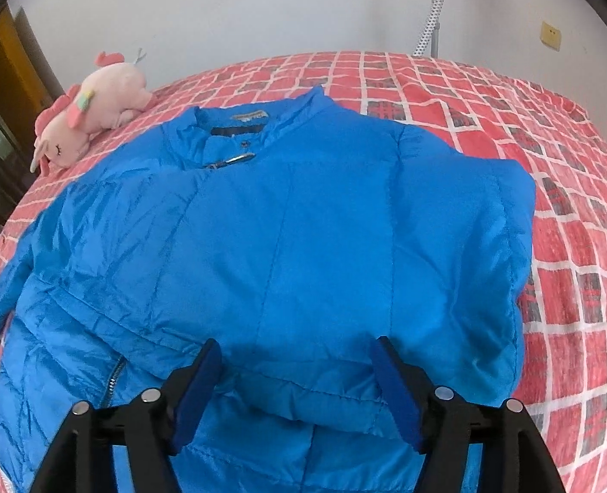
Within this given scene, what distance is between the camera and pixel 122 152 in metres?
0.262

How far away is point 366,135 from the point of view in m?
0.206

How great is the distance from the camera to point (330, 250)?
14.1cm

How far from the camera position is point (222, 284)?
0.449 ft

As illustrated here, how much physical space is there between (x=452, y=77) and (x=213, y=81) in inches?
17.46

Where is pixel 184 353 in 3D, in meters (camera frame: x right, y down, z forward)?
(-0.060, 0.053, 0.116)

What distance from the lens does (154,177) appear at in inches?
8.51

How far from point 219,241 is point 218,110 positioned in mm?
230

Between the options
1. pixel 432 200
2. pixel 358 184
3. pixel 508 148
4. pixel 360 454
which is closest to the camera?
pixel 360 454

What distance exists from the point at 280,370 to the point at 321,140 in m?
0.178

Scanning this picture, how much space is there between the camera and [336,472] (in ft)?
0.262

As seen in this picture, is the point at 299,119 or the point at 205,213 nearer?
the point at 205,213

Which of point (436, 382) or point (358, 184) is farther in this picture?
point (358, 184)

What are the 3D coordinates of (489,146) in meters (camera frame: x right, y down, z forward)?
(0.193, -0.109, 0.212)

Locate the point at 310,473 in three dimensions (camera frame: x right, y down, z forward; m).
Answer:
(0.004, 0.095, 0.081)

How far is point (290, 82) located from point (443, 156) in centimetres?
28.1

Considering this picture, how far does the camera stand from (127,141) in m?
0.349

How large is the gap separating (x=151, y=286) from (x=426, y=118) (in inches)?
11.83

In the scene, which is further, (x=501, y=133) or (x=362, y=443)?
(x=501, y=133)

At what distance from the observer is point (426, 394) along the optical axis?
68 millimetres

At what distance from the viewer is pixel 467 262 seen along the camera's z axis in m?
0.118

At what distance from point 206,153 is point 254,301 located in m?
0.171

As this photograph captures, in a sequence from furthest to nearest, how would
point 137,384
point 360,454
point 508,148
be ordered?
1. point 508,148
2. point 137,384
3. point 360,454
